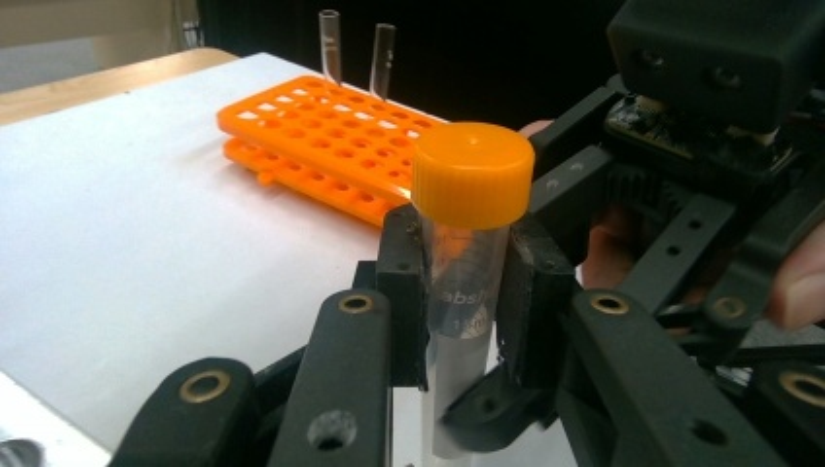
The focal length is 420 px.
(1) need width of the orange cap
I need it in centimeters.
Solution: 2.2
